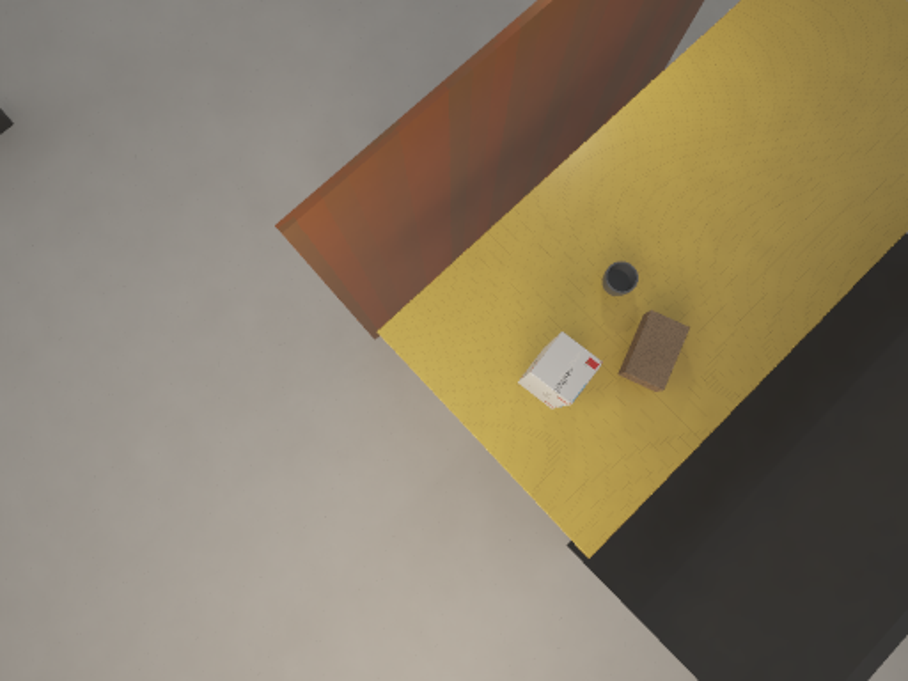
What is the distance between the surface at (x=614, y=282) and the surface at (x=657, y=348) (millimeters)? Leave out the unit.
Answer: 180
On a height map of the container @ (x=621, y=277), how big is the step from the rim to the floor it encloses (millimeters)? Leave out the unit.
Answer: 39
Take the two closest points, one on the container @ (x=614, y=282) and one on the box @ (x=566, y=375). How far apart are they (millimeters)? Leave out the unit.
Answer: 188
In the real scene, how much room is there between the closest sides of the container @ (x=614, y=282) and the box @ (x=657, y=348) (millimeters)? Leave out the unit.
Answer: 58
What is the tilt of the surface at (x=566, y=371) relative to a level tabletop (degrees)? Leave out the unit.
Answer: 0
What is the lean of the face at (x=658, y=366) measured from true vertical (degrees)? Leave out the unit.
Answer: 90
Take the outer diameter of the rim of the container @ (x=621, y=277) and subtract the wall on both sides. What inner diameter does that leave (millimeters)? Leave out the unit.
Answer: 64
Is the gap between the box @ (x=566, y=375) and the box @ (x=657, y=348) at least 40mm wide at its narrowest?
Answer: Yep.
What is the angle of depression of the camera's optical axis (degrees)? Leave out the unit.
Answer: 81
